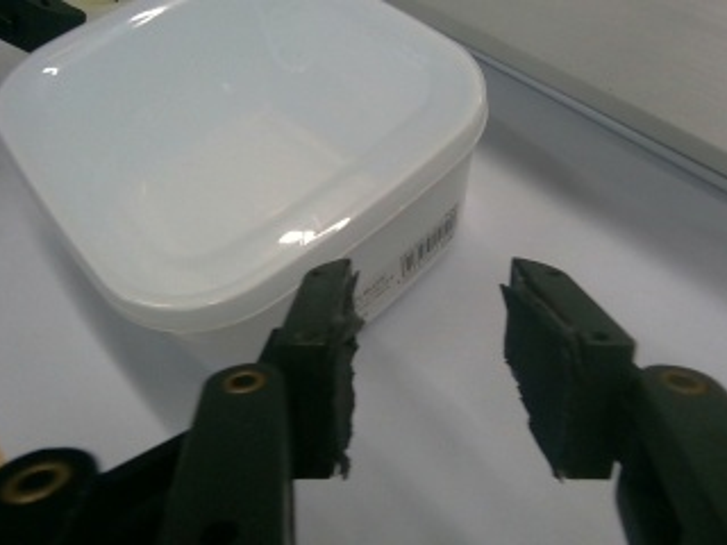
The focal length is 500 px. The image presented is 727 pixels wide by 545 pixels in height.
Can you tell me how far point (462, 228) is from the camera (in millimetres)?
185

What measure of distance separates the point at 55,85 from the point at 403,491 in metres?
0.150

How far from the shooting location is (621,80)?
19.2cm

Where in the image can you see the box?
[239, 160]

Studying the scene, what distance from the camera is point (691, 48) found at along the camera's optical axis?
0.648ft

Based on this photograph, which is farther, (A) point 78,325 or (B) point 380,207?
(A) point 78,325

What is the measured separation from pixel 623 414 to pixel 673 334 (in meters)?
0.102

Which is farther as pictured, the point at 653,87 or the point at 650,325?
the point at 653,87

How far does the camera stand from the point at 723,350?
0.149 m

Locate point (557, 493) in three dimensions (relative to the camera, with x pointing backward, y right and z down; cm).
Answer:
(-13.5, 5.5, 6.2)

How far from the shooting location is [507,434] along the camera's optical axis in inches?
5.71

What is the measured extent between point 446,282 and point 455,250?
14mm

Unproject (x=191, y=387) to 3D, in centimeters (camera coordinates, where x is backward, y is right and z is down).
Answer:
(-16.6, -5.6, 3.8)

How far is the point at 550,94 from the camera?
0.688ft

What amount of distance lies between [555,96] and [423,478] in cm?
16.5

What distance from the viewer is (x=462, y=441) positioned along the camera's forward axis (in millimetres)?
146

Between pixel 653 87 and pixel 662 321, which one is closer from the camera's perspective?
pixel 662 321

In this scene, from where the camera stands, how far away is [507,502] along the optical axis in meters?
0.136
